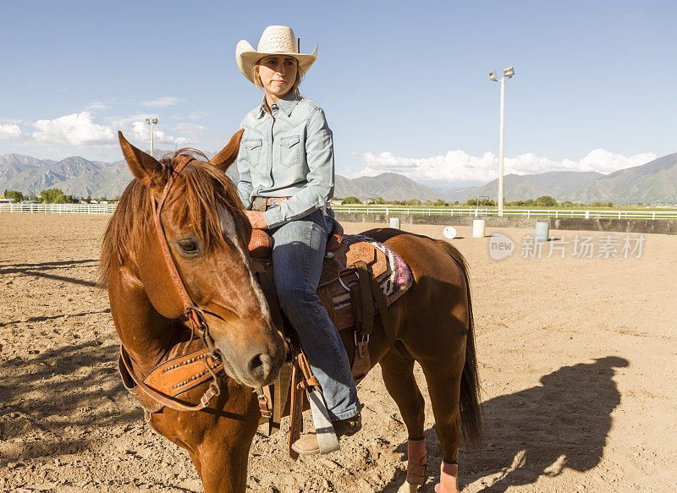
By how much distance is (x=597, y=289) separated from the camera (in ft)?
33.8

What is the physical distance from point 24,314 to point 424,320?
23.7 ft

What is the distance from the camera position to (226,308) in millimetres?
1657

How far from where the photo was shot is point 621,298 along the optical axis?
9453 mm

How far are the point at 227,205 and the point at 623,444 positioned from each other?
431cm

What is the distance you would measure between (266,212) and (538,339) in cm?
607

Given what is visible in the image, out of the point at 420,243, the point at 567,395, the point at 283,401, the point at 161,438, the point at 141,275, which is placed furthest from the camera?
the point at 567,395

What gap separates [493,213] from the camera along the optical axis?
3325 centimetres

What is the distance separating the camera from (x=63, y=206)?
51.2m

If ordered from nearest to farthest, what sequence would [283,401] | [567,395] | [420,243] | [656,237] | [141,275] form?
1. [141,275]
2. [283,401]
3. [420,243]
4. [567,395]
5. [656,237]

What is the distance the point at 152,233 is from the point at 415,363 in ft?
16.1

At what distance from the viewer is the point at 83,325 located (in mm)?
6789

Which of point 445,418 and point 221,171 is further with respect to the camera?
point 445,418

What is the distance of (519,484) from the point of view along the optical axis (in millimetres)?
3504

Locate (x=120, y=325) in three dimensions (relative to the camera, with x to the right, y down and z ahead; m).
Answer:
(-1.03, 0.37, 2.05)

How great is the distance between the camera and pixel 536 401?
4879mm

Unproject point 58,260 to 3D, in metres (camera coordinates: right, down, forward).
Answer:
(-8.34, 0.43, 12.93)

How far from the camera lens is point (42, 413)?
4.20m

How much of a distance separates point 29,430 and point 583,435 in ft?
16.9

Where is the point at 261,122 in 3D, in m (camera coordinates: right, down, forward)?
(-0.44, -0.72, 2.49)

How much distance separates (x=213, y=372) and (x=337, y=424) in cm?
83

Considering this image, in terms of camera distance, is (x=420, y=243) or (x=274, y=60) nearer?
(x=274, y=60)
